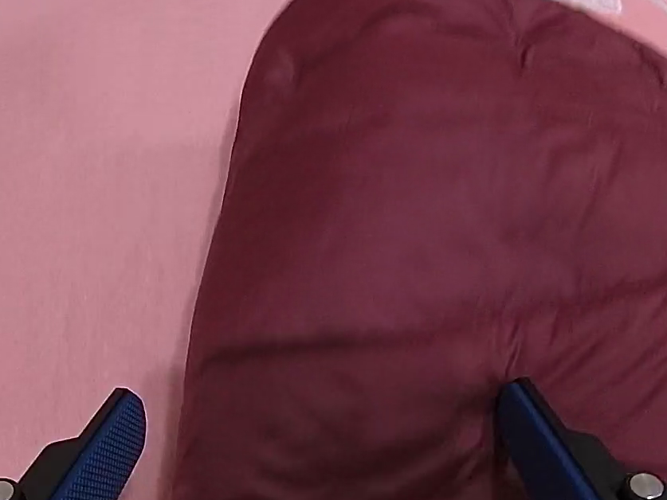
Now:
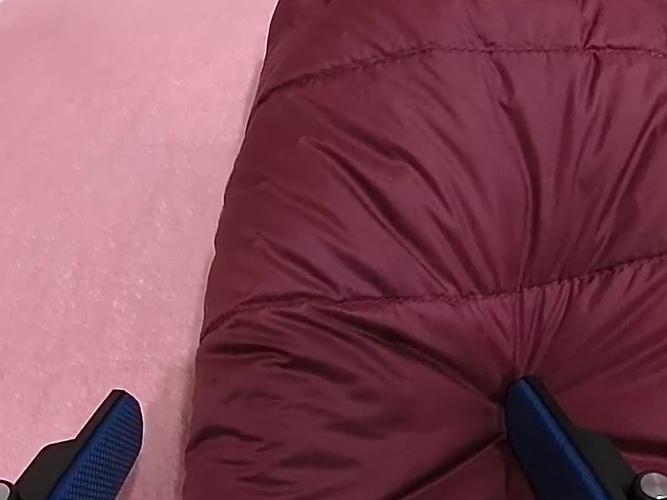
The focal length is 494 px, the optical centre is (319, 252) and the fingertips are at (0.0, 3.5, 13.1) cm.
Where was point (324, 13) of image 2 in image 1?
[292, 93]
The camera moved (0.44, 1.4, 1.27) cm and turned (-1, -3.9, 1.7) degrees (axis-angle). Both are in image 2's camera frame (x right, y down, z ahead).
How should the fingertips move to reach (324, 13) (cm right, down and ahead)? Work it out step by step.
Match in image 1: (292, 93)
Lens distortion: too large to triangulate
Depth ≈ 14.1 cm
Right of the camera ≈ 0.2 cm
Down from the camera ≈ -7.4 cm
Offset = (right, down, depth) − fingertips = (0.2, -7.4, 14.1) − (0.0, 3.5, 13.1) = (0.2, -10.9, 1.0) cm
If I closed now, would that point be between the fingertips? no
